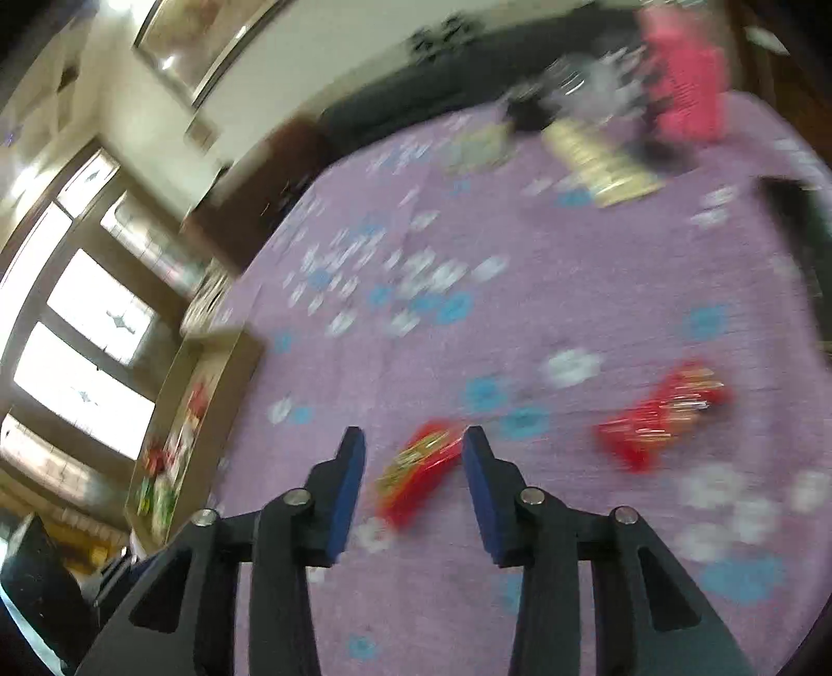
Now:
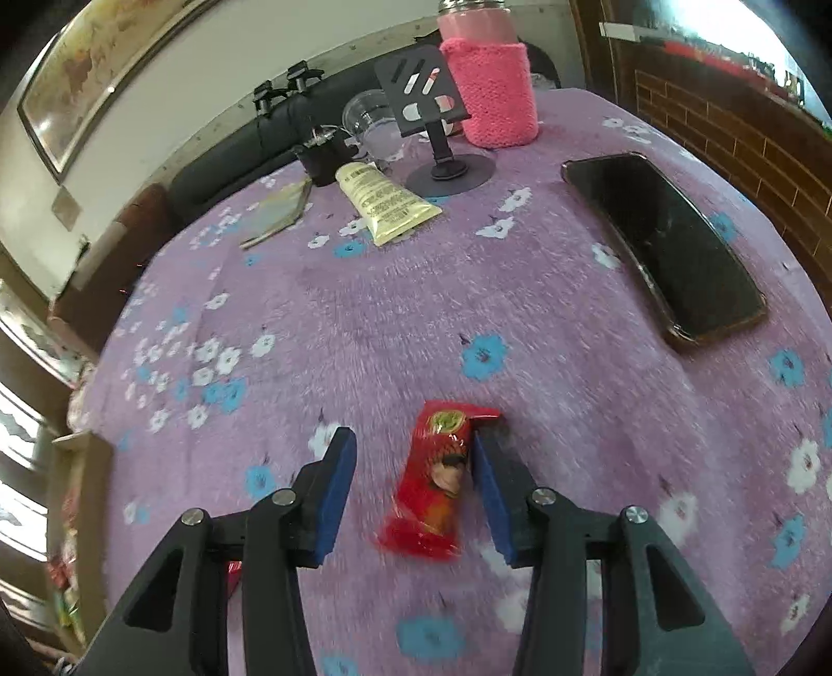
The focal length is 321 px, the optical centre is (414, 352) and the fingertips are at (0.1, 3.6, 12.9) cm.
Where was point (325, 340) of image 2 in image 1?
[565, 275]
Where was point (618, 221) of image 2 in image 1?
[801, 238]
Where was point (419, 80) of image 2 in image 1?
[640, 63]
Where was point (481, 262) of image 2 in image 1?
[702, 243]
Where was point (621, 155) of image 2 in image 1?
[804, 182]
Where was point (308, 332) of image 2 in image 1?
[544, 264]
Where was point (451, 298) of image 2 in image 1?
[678, 267]
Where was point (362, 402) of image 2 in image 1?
[612, 334]
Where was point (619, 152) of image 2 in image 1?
[799, 176]
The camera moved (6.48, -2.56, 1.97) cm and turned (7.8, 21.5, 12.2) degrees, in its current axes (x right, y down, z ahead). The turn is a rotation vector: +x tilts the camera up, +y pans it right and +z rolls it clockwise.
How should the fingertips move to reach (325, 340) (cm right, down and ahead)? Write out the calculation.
Match in image 1: (565, 275)
Lens distortion: too large to triangulate
Estimated depth ≈ 18.6 cm
Right of the camera = (x − centre x) × depth / focal length = (325 − 414) × 18.6 / 321 = -5.2 cm
Down from the camera = (y − centre y) × depth / focal length = (340 − 352) × 18.6 / 321 = -0.7 cm
Offset = (right, down, depth) − fingertips = (-5.2, -0.7, 18.6) − (0.1, 3.6, 12.9) = (-5.3, -4.3, 5.7) cm
Between the fingers? no
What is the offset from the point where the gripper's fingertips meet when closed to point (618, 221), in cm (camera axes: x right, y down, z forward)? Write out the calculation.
Match in image 1: (801, 238)
Lens distortion: too large to triangulate
Estimated depth ≈ 14.5 cm
Right of the camera ≈ 11.7 cm
Down from the camera ≈ -7.5 cm
Offset = (right, down, depth) − fingertips = (11.7, -7.5, 14.5) − (0.1, 3.6, 12.9) = (11.6, -11.1, 1.6) cm
Between the fingers? no
